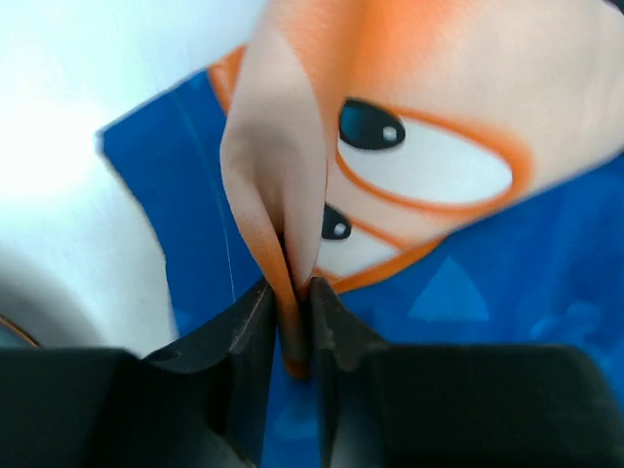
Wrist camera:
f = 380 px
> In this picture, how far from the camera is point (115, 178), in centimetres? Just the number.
18.9
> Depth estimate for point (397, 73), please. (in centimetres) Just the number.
14.7
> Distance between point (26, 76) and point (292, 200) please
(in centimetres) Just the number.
14.2
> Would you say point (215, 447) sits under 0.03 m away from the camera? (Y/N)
N
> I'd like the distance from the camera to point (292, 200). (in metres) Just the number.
0.131
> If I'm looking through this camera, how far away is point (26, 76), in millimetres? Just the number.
170
